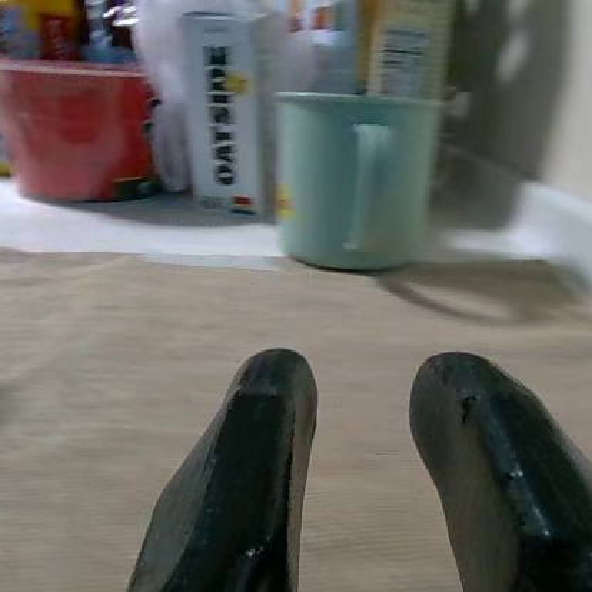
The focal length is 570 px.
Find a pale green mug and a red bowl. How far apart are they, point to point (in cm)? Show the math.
Pale green mug: pixel (355, 153), depth ~ 26.8 cm
Red bowl: pixel (66, 120), depth ~ 37.4 cm
Difference across the image ~ 19.1 cm
Depth difference = 37.4 - 26.8 = 10.6 cm
Distance = sqrt(difference across the image**2 + depth difference**2) = sqrt(19.1**2 + 10.6**2) = 21.8 cm
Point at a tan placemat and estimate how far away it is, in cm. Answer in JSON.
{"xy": [40, 389], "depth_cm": 17.9}
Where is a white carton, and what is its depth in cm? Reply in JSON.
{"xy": [228, 49], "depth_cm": 34.1}
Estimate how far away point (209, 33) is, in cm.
33.9
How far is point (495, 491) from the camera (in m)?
0.065
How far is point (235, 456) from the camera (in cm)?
6.7
